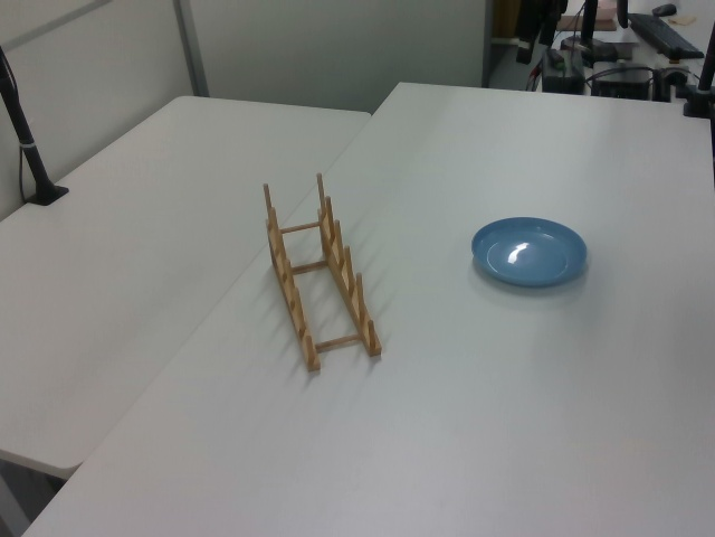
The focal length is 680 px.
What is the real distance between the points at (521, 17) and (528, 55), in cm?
6.6
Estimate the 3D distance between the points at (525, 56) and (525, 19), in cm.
6.1
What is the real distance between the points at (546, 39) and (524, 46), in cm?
9.8
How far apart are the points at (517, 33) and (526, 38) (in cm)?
1.6
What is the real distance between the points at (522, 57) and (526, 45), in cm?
2.1
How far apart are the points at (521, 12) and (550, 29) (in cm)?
12.7
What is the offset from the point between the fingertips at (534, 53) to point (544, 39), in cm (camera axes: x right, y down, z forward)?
2.2, -2.9, 2.4
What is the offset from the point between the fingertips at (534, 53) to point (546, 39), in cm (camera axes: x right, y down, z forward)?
2.6, -2.9, 2.2
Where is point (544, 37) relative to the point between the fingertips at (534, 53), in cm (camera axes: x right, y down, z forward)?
2.2, -3.2, 2.2
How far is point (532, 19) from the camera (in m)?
0.979
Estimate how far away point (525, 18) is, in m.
0.984
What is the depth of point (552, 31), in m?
1.088
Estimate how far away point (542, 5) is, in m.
0.993
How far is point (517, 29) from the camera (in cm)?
99.7
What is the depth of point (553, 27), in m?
1.084
